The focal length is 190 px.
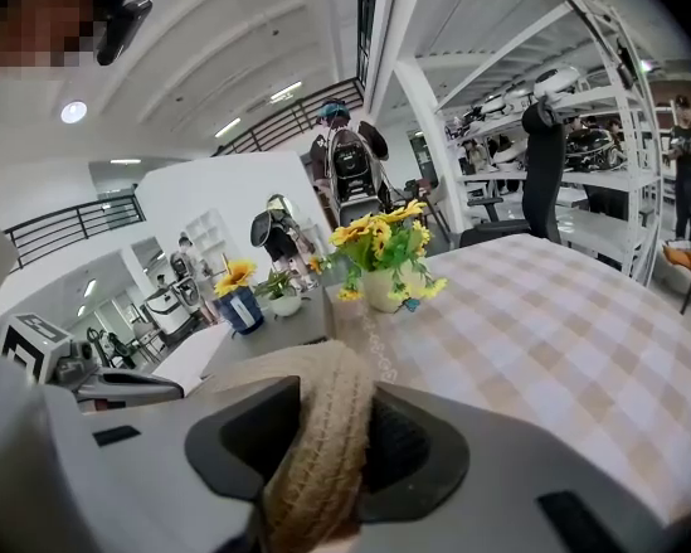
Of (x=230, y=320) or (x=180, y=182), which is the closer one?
(x=230, y=320)

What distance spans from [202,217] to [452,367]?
429.4 centimetres

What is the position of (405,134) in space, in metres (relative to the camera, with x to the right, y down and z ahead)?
(1.786, -4.079, 4.742)

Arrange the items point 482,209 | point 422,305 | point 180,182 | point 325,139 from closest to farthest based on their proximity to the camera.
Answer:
point 422,305, point 325,139, point 482,209, point 180,182

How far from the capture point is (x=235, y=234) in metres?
3.360

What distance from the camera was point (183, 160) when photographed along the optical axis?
16.027ft

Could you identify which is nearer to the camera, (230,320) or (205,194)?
(230,320)

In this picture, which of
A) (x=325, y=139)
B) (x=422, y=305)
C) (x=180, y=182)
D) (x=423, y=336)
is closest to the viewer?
(x=423, y=336)

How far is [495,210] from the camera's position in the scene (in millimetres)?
1103

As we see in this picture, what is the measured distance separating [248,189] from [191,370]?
3497mm

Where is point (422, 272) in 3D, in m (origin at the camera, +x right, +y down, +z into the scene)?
(0.099, -0.005, 0.240)

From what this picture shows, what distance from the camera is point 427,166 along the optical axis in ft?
18.763

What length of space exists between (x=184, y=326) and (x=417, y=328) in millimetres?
4218

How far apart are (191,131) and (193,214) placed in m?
5.353

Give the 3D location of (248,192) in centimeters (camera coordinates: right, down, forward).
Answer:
(-172.3, -155.0, 305.7)

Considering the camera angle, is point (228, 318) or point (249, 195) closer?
point (228, 318)

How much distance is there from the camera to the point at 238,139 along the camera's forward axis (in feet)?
12.718

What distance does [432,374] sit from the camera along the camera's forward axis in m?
0.189

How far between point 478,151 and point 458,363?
2.540 metres

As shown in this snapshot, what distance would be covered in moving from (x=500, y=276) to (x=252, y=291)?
45.2cm

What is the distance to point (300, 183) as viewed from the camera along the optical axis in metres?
3.049

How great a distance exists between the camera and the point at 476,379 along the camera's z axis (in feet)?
0.529

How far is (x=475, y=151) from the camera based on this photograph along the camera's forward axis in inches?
68.28
